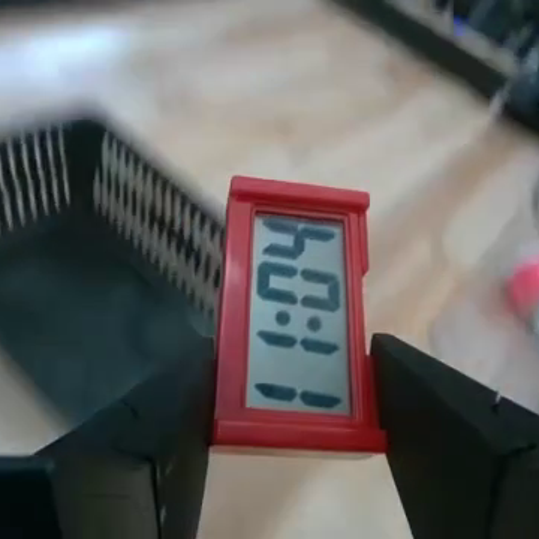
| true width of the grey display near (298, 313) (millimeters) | 20 |
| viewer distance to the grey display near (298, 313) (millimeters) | 100 |
